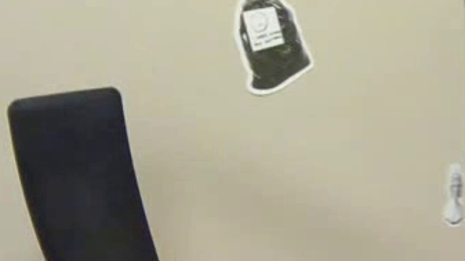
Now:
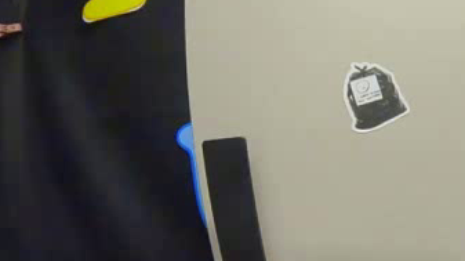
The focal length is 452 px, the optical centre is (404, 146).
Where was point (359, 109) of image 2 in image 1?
moved
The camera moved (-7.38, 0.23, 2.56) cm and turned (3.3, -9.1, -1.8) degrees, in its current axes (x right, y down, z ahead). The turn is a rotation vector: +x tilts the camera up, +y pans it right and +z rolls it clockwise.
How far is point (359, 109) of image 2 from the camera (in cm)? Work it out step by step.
Match in image 1: it moved, so can't triangulate
Depth ≈ 33.0 cm
